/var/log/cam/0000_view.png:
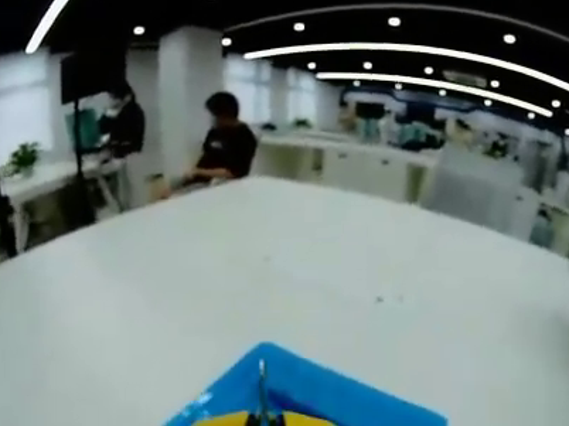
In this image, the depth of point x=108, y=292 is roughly 38.9 centimetres.
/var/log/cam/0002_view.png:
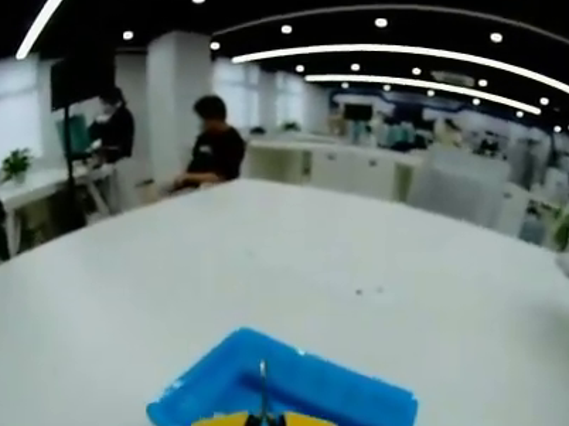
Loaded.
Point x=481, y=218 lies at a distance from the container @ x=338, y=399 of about 128.1 centimetres.
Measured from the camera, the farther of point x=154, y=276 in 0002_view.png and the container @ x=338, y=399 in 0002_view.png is point x=154, y=276 in 0002_view.png.
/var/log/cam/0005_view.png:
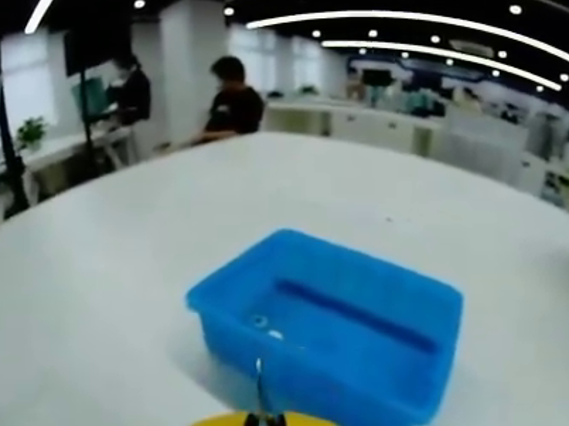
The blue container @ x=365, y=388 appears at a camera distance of 12.9 centimetres.
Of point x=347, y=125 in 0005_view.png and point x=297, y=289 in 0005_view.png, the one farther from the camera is point x=347, y=125 in 0005_view.png.
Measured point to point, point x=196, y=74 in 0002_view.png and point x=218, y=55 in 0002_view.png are 147.1 centimetres apart.
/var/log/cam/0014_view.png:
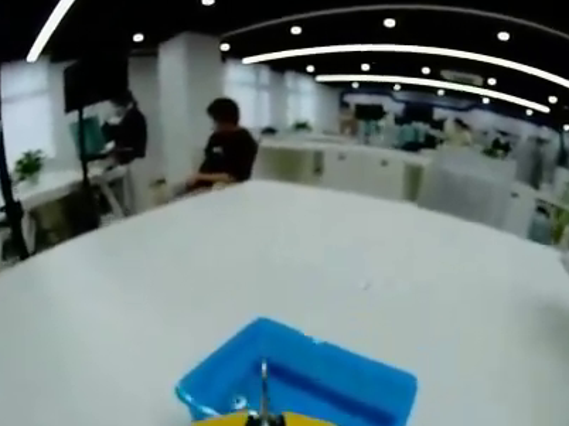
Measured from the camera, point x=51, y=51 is 279.2 centimetres away.
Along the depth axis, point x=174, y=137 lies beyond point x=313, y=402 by 357.5 centimetres.
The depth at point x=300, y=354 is 27.1 centimetres.
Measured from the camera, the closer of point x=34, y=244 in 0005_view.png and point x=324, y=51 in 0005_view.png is point x=34, y=244 in 0005_view.png.
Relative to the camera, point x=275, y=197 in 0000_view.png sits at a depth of 90.9 centimetres.
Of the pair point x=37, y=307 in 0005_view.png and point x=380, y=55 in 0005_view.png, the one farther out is point x=380, y=55 in 0005_view.png.
